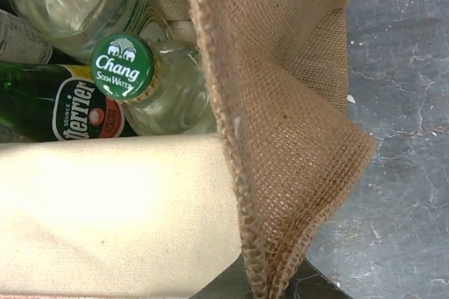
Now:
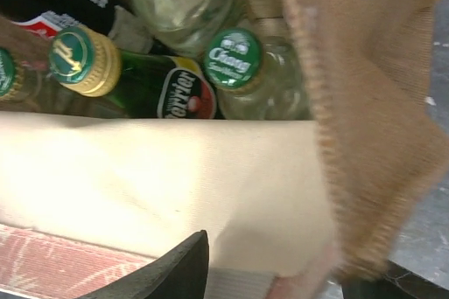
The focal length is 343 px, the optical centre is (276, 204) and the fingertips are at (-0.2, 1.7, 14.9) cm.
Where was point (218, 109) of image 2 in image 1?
[126, 120]
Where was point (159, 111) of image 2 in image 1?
[54, 127]
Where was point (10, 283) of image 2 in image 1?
out of view
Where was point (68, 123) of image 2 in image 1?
out of view
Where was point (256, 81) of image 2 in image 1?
[151, 90]
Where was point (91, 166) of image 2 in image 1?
out of view
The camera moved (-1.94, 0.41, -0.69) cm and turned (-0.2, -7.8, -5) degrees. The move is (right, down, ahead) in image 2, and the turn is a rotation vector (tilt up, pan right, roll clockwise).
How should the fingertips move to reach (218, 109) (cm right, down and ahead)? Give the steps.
Same point in image 1: (126, 120)
Lens distortion: small
With the camera's turn undone = (126, 120) rotated by (0.2, 7.8, 5) degrees = (186, 112)
Parallax in x = 186 - 218 = -32 px
Pixels from centre = 186 - 276 = -90 px
Depth = (focal length × move right - pixels from centre × move ahead) / parallax = (343 × (-1.94) - (-90) × (-0.69)) / (-32) = (-665.42 - 62.1) / (-32) = -727.52 / (-32) = 22.7 cm
Right of the camera = (x - centre x) × depth / focal length = (218 - 276) × 22.7 / 343 = -3.8 cm
Down from the camera = (y - centre y) × depth / focal length = (109 - 204) × 22.7 / 343 = -6.3 cm
Offset = (right, down, depth) - fingertips = (-3.8, -6.3, 22.7) - (-0.2, 1.7, 14.9) = (-3.6, -8.0, 7.8) cm
Would the fingertips close on that exact spot? no
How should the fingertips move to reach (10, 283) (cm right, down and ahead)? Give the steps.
Same point in image 1: out of view, so can't triangulate
Estimated depth ≈ 17.0 cm
Right of the camera ≈ -13.4 cm
Down from the camera ≈ 4.0 cm
Offset = (right, down, depth) - fingertips = (-13.4, 4.0, 17.0) - (-0.2, 1.7, 14.9) = (-13.2, 2.3, 2.1) cm
Would the fingertips close on that exact spot? no
